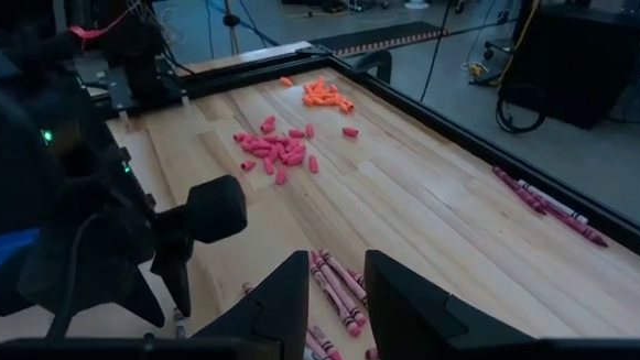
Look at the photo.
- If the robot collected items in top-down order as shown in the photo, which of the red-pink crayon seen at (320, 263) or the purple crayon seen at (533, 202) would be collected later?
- The red-pink crayon.
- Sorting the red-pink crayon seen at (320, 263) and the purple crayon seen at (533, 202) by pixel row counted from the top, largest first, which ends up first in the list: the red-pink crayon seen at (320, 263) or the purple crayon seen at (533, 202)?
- The red-pink crayon.
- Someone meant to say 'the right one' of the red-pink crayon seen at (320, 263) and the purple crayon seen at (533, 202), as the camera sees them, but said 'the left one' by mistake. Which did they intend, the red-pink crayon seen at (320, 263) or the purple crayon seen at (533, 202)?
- The purple crayon.
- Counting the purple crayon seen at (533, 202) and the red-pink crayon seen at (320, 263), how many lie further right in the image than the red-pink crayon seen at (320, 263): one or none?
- One.
